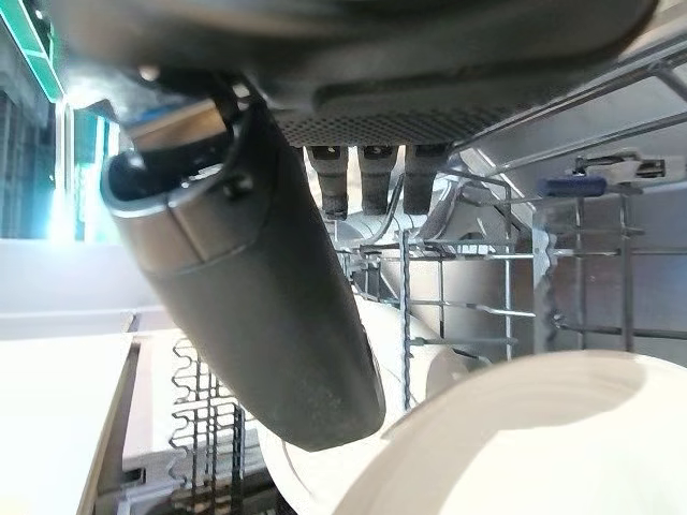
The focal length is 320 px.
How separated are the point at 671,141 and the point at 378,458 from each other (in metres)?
0.232

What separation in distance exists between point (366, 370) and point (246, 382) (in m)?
0.032

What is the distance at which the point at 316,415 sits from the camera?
0.276 feet

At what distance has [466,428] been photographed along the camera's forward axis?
0.472ft

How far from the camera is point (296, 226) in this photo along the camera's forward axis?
0.061 meters

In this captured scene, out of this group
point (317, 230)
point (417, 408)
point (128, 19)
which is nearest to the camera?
point (128, 19)

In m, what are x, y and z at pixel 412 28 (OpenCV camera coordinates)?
(0.009, -0.033, 0.044)

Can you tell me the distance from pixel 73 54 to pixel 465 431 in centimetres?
16.9

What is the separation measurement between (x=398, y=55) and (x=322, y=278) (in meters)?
0.042

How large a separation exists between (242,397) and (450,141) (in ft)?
0.268

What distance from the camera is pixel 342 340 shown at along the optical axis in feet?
0.256

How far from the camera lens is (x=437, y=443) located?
5.64 inches

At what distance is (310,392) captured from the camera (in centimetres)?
7.8

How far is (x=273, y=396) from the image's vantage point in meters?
0.078

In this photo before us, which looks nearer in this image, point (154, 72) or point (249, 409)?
point (154, 72)

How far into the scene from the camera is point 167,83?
4.9 cm

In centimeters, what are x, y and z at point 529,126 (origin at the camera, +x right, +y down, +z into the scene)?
(12.5, -9.6, 21.8)

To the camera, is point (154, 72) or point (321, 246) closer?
point (154, 72)

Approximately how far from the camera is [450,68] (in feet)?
0.169

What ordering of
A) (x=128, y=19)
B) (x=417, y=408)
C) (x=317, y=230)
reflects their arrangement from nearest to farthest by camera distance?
(x=128, y=19), (x=317, y=230), (x=417, y=408)

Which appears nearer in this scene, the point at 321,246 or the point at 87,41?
the point at 87,41

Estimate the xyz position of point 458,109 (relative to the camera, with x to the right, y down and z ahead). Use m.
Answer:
(0.022, -0.031, 0.063)

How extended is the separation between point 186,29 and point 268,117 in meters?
0.017
